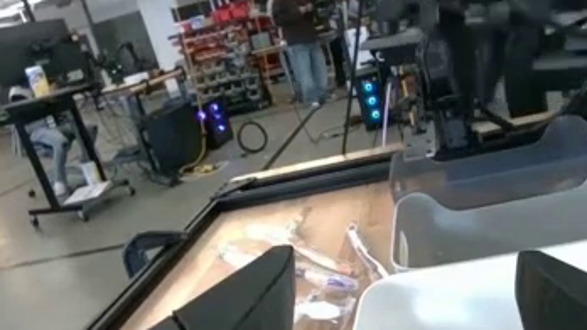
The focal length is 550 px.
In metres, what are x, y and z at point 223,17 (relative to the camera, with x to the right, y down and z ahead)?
(-0.570, -1.235, 4.702)

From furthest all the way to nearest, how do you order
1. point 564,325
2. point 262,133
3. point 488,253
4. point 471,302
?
point 262,133, point 488,253, point 471,302, point 564,325

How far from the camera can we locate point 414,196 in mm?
460

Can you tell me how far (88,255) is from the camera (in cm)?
287.9

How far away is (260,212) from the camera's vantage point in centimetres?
72.5

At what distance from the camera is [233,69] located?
4.717 m

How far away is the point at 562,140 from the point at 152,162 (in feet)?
11.083

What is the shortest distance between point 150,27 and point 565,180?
4.867m

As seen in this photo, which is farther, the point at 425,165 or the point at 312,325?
the point at 425,165

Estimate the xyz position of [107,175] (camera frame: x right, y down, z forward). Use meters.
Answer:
(-1.273, 0.079, 3.948)

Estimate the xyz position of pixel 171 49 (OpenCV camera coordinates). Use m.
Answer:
(-1.066, -1.023, 5.024)

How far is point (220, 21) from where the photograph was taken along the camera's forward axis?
4.706 meters

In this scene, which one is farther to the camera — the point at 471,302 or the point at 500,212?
the point at 500,212

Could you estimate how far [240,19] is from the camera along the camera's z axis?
4701mm

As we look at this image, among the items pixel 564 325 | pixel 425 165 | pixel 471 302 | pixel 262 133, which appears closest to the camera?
pixel 564 325

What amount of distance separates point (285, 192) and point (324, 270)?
25.1 centimetres

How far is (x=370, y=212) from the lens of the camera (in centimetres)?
62.4

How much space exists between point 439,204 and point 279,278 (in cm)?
39.3

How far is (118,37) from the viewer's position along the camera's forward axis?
4938mm

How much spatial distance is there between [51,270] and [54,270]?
0.027 metres

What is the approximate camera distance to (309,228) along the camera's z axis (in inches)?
25.12

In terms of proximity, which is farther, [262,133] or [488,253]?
[262,133]

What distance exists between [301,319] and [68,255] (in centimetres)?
277.4
